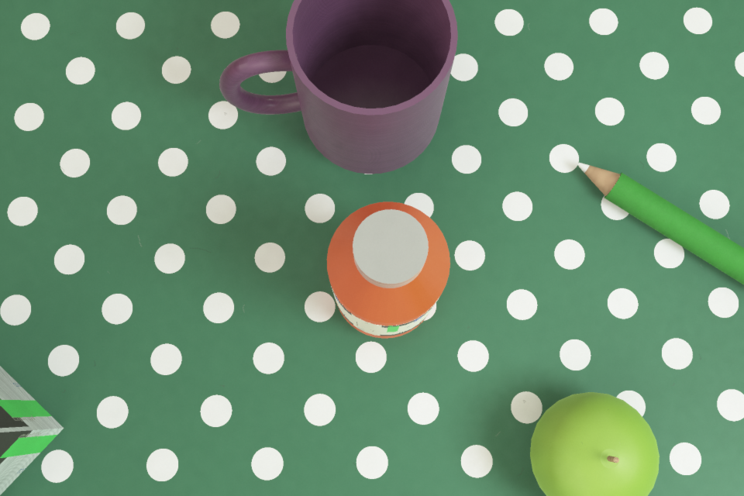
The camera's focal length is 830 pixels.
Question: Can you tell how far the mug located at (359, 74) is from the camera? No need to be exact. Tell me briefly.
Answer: Roughly 46 centimeters from the viewpoint.

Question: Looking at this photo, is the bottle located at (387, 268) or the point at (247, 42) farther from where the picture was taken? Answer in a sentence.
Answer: The point at (247, 42) sits farther back.

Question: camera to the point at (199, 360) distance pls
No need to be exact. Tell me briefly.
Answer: 44 centimeters, roughly.

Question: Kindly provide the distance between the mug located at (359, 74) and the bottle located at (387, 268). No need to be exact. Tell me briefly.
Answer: roughly 17 centimeters

